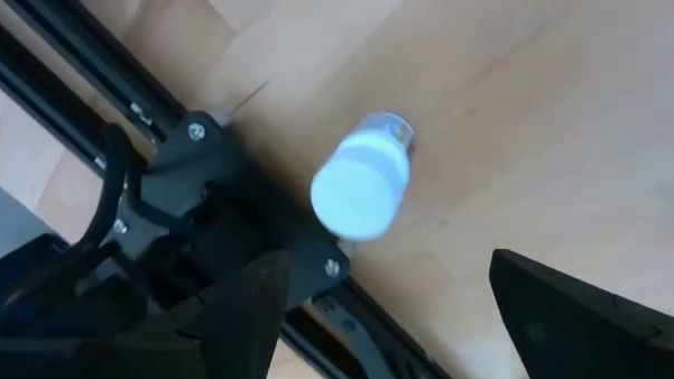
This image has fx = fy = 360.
(1) How far is the white bottle from my fingertips?
Solution: 4 centimeters
